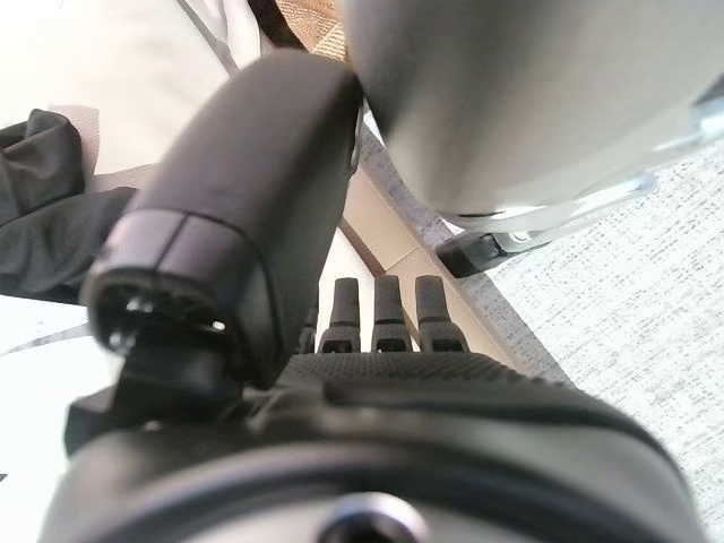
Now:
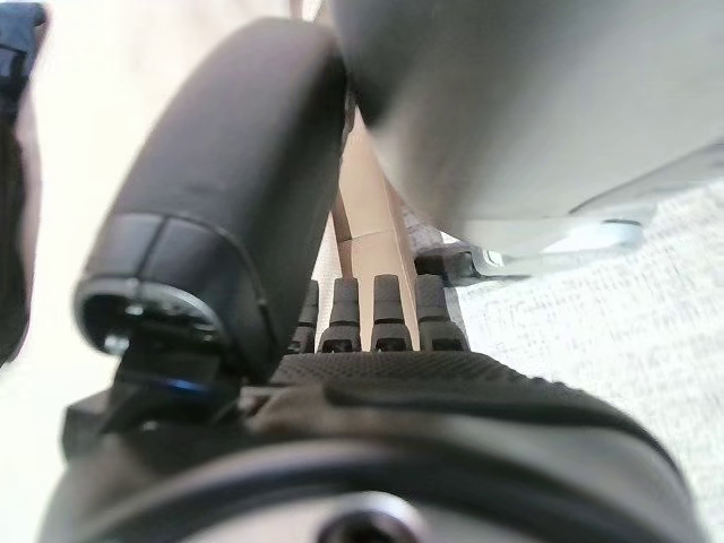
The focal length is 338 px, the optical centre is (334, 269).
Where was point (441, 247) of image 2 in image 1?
[455, 240]
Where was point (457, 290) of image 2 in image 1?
[486, 272]
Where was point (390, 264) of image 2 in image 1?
hidden
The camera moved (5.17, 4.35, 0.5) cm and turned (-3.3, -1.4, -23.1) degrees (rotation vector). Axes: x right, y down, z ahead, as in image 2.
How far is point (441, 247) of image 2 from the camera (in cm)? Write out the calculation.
In image 1: (455, 240)
Lens distortion: small
Without the rotation = (455, 240) rotated by (3.3, 1.4, 23.1) degrees = (470, 273)
Disparity in x = 470 - 441 = 29 px
Pixels from centre = 470 - 334 = 136 px
Depth = (focal length × move right - pixels from centre × move ahead) / disparity = (338 × 5.17 - 136 × 0.5) / 29 = (1747.46 - 68) / 29 = 1679.46 / 29 = 57.9 cm
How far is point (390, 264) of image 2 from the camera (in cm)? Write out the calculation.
In image 1: hidden, so can't triangulate
Depth by eye ≈ 40.7 cm
